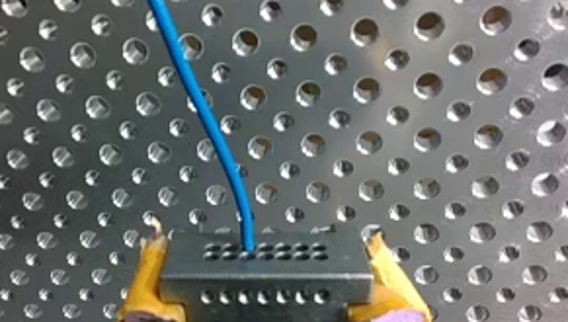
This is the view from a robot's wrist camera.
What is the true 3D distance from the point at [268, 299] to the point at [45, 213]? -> It comes to 17 centimeters.
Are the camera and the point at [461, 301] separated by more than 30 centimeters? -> No
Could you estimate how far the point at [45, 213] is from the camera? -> It's 25 centimeters away.
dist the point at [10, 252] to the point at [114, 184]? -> Estimated: 7 centimeters.
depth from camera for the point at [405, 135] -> 21 centimeters, roughly.
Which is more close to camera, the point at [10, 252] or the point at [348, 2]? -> The point at [348, 2], I think.
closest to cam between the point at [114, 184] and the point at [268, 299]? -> The point at [268, 299] is closer to the camera.
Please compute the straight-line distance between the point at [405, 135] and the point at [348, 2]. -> They're about 5 centimeters apart.
